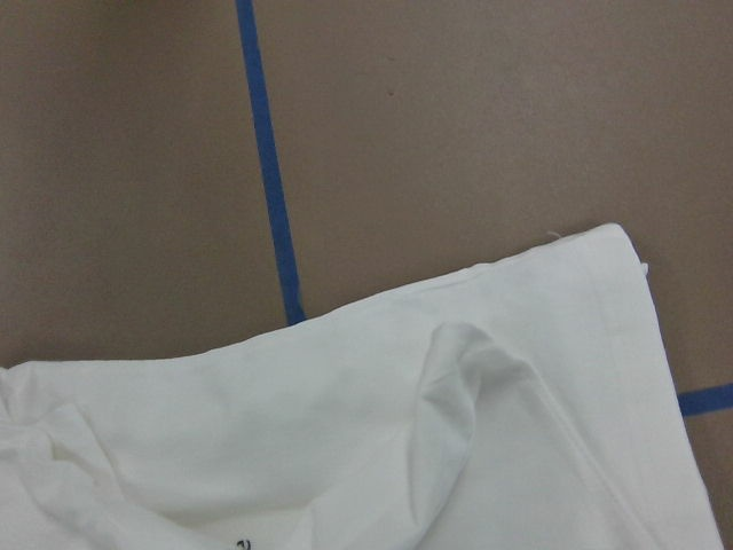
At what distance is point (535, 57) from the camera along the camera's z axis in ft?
0.92

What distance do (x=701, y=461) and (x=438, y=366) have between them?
4.63 inches

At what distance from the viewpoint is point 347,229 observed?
0.893 ft

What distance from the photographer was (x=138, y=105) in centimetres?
30.9

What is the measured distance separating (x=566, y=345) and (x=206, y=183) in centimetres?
20.2

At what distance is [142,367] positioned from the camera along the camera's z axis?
10.38 inches

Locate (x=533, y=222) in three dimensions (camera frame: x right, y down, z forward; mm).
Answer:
(81, -25, 259)

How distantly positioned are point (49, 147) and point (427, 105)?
0.22 meters

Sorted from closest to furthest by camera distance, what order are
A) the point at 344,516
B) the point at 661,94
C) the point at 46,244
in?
the point at 344,516
the point at 661,94
the point at 46,244

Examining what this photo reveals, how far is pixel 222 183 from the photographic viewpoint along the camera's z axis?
289mm

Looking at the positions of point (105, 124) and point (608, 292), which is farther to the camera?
point (105, 124)

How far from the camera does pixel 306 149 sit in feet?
0.94

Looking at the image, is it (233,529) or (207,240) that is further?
(207,240)

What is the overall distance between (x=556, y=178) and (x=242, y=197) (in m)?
0.16

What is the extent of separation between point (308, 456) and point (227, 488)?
41mm

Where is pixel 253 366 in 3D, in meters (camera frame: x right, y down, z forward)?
(-0.055, 0.045, 0.257)

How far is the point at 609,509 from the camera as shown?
0.22m

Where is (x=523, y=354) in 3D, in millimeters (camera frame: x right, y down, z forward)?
(71, 37, 240)

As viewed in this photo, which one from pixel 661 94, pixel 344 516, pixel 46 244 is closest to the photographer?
pixel 344 516

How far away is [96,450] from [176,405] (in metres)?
0.05

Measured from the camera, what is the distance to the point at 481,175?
0.881 feet

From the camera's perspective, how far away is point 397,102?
0.28 m

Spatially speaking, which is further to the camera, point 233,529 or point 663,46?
point 663,46
